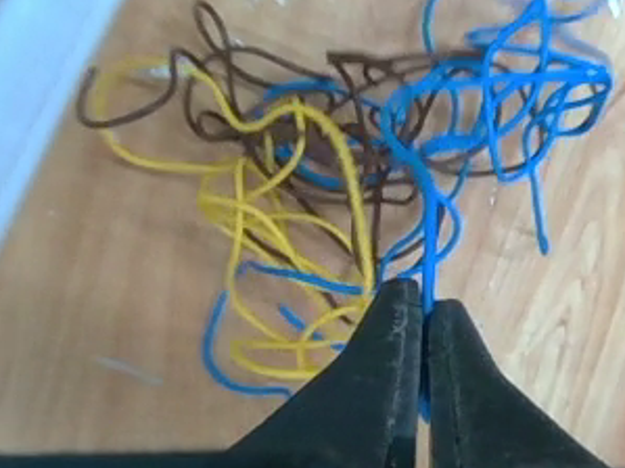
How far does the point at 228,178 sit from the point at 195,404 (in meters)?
0.072

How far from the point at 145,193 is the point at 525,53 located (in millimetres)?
127

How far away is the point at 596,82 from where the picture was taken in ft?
0.937

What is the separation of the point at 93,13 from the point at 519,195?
0.142 m

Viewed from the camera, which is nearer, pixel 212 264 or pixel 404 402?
pixel 404 402

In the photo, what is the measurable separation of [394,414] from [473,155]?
205mm

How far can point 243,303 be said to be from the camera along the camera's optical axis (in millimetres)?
289

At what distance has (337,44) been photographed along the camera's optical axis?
11.06 inches

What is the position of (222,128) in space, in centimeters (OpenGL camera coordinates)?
(-2.7, 3.2, -28.1)

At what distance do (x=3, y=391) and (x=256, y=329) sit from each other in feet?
0.253

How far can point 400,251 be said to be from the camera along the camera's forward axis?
11.41 inches

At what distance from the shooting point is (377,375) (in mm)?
105

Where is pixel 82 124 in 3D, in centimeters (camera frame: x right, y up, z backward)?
(-6.7, 3.3, -27.8)

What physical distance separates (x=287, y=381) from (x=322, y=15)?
0.116 m

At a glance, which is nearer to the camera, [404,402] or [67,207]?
[404,402]

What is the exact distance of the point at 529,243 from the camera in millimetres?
294

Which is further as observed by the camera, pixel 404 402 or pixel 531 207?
pixel 531 207

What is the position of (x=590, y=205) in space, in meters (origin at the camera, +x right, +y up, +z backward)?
(0.094, 0.009, -0.295)

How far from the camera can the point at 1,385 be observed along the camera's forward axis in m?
0.287

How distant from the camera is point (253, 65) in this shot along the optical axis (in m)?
0.280

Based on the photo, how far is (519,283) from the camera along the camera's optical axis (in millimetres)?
296
